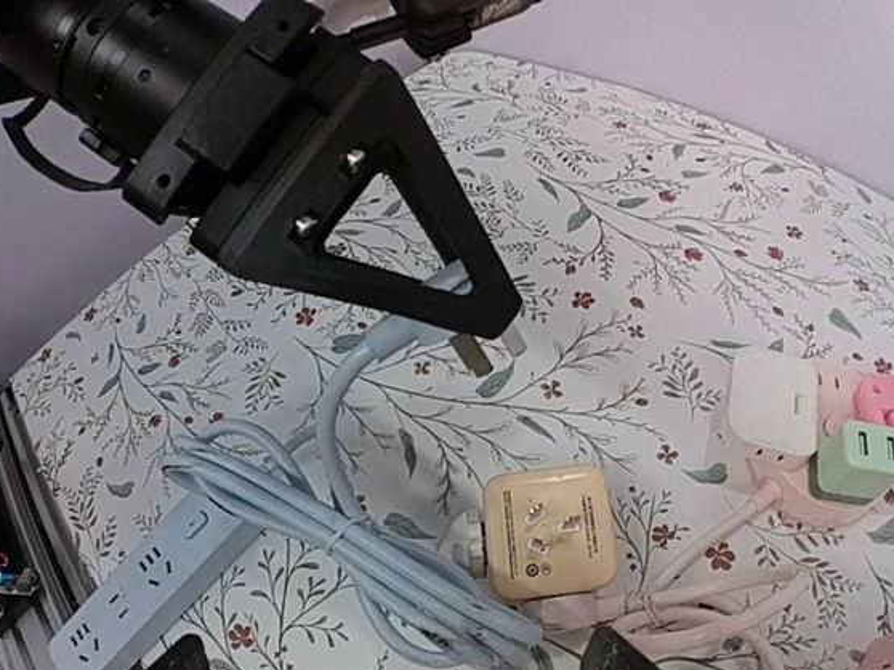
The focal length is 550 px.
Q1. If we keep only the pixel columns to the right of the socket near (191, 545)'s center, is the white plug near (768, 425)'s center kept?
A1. yes

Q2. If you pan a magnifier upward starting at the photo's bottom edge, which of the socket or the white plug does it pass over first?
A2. the socket

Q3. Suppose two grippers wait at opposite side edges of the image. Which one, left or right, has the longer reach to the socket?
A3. right

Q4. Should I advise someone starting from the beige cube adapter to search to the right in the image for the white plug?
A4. yes

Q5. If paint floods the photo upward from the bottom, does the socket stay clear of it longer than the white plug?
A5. no

